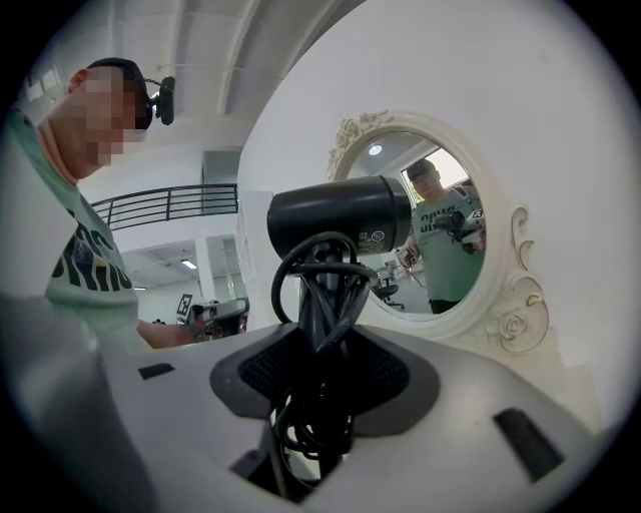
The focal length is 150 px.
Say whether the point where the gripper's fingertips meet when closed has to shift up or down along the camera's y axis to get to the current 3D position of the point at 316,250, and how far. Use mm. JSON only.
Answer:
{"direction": "up", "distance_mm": 55}

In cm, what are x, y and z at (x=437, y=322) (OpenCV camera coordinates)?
(29.0, 17.8, 31.8)

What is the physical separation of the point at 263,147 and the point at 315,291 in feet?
5.31

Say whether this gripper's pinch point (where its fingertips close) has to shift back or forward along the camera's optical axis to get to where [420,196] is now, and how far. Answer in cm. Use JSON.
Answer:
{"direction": "forward", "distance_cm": 24.2}

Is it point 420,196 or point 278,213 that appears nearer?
point 278,213

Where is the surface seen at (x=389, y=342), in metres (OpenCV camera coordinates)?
(0.036, 0.050, 0.074)

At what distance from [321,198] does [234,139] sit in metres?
5.24

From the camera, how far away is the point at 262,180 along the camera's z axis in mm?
1283

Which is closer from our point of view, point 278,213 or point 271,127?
point 278,213

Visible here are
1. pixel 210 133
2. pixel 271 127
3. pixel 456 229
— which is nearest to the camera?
pixel 456 229

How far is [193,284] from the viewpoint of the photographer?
3.75m

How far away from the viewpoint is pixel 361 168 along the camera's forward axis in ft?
1.57

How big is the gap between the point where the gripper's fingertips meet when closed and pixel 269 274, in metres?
0.98

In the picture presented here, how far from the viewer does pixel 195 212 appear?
2596 mm

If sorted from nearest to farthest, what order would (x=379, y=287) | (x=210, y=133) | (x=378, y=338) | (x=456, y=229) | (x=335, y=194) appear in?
1. (x=378, y=338)
2. (x=335, y=194)
3. (x=456, y=229)
4. (x=379, y=287)
5. (x=210, y=133)

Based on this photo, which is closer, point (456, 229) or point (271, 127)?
point (456, 229)

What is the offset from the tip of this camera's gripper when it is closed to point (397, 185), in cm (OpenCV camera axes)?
(6.4, -10.6, 0.1)

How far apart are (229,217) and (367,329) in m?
3.39

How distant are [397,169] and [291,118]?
0.81 meters

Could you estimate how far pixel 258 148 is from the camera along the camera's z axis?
135.4 centimetres

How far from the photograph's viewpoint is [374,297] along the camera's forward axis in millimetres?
498

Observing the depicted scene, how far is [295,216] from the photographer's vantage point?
10.8 centimetres

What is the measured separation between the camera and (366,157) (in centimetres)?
45.3

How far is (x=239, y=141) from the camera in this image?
344.4 centimetres

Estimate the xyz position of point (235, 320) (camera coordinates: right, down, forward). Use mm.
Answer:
(-195, 148, 290)

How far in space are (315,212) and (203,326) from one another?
1.114 feet

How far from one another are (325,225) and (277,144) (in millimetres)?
1182
